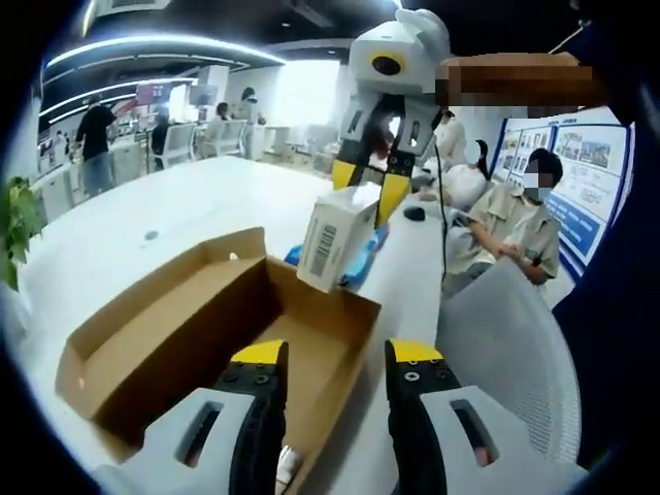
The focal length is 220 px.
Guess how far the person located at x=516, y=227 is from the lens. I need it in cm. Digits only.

79.3

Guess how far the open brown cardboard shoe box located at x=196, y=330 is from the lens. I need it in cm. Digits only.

16.9

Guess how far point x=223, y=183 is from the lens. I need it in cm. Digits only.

69.0

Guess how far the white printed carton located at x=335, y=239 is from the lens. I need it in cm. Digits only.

13.2

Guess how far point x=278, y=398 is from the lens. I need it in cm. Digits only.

6.5

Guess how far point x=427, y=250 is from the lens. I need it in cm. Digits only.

54.4

